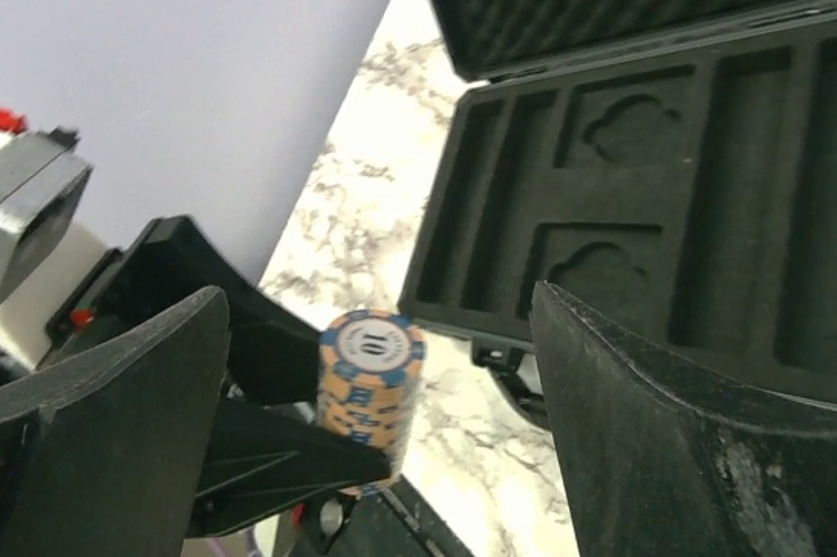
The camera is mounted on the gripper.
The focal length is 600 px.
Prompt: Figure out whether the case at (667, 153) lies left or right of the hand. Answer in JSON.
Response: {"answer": "right"}

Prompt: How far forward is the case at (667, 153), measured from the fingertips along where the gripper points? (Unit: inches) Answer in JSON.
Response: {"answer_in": 7}

